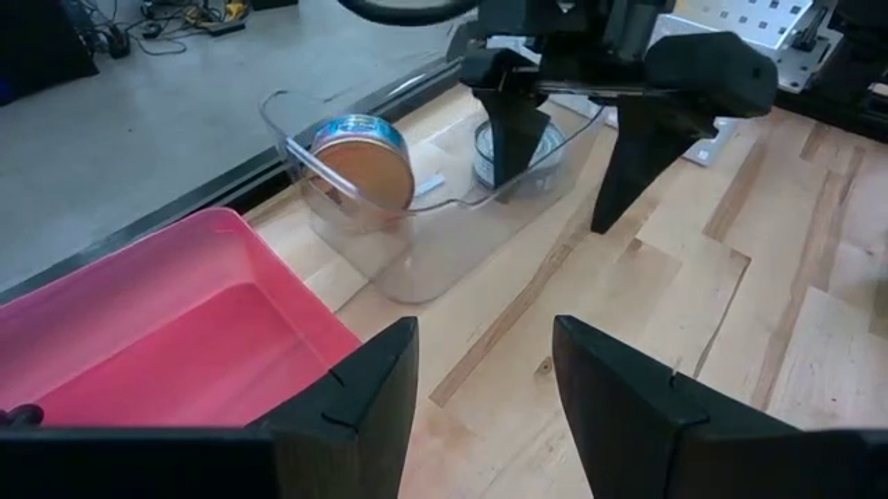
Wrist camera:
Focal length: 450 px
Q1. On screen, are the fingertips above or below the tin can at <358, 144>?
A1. In the picture, the fingertips are below the tin can at <358, 144>.

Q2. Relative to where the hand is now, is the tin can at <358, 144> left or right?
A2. Confirmed: left.

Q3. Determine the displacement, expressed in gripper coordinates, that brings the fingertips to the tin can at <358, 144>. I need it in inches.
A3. Go 2.6 inches left, 1.0 inches up and 7.3 inches forward.

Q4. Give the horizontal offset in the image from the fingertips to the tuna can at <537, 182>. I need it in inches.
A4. I'd say 2.3 inches right.

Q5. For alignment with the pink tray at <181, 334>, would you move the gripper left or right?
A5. That's left.

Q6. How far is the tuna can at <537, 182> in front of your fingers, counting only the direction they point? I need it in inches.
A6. The tuna can at <537, 182>: 9.8 inches.

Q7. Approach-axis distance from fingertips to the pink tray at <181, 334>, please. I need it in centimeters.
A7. Looks like 17.3 centimeters.

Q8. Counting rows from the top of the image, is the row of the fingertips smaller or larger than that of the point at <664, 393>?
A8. The row number is smaller for the fingertips.

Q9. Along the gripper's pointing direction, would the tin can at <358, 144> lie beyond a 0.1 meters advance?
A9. Yep.

